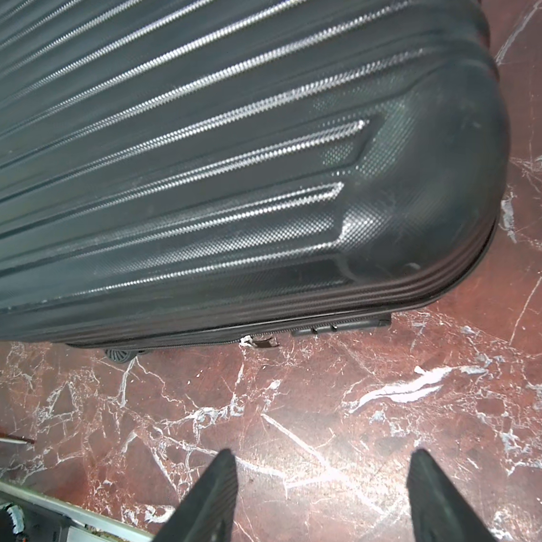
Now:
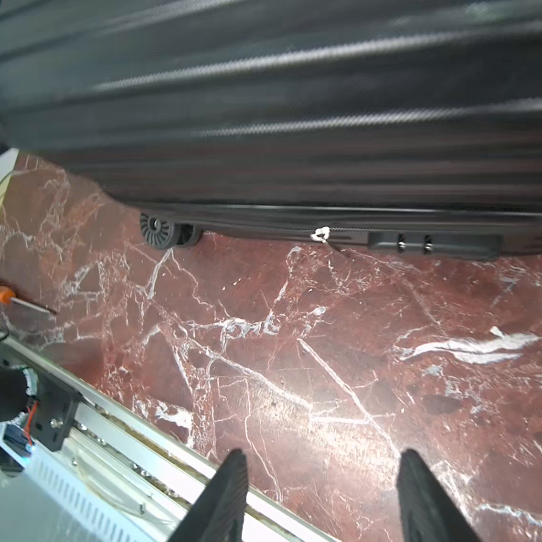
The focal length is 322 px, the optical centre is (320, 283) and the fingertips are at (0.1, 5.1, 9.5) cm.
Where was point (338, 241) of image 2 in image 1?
[263, 342]
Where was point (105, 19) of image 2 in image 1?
[38, 256]
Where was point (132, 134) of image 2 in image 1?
[71, 323]
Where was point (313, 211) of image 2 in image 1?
[234, 329]
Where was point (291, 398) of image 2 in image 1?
[265, 471]
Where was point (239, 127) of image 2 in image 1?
[148, 312]
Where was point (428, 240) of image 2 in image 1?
[333, 325]
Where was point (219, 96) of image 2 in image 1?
[128, 295]
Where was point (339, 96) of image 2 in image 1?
[207, 291]
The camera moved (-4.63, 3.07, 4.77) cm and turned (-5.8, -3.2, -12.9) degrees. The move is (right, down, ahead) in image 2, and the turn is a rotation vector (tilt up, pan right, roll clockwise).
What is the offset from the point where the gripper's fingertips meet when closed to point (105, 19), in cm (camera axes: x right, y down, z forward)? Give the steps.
Same point in image 1: (38, 256)
Lens distortion: small, but non-square pixels can throw off triangulation
Estimated depth ≈ 12.4 cm
Right of the camera ≈ -8.3 cm
Down from the camera ≈ -9.5 cm
From the fingertips = (right, down, depth) − fingertips = (-8.3, -9.5, 12.4) − (0.1, 5.1, 9.5) = (-8.4, -14.6, 2.9) cm
If I closed now, would that point be between the fingertips? no
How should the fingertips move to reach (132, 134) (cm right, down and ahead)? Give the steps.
Same point in image 1: (71, 323)
Lens distortion: small, but non-square pixels can throw off triangulation
Estimated depth ≈ 13.5 cm
Right of the camera ≈ -7.9 cm
Down from the camera ≈ -5.8 cm
From the fingertips = (right, down, depth) − fingertips = (-7.9, -5.8, 13.5) − (0.1, 5.1, 9.5) = (-8.0, -10.9, 4.0) cm
If I closed now, would that point be between the fingertips? no
